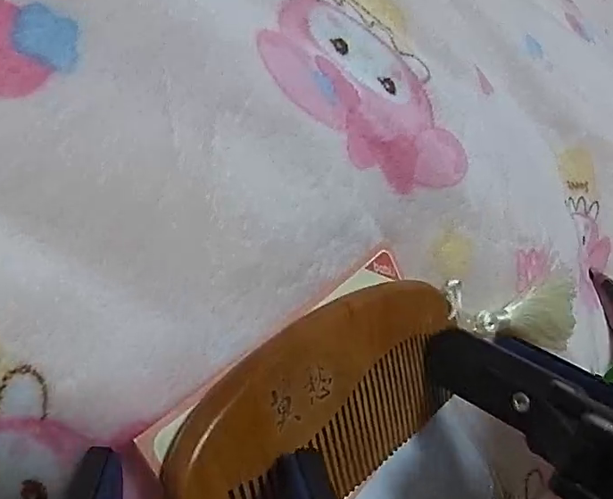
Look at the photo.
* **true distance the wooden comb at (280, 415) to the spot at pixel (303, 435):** 1cm.
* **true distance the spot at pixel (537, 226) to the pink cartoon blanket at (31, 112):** 21cm.
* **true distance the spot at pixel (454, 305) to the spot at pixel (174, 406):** 10cm.
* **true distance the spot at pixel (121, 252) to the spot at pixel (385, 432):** 9cm.
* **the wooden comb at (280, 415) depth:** 12cm.
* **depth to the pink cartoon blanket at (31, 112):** 10cm.
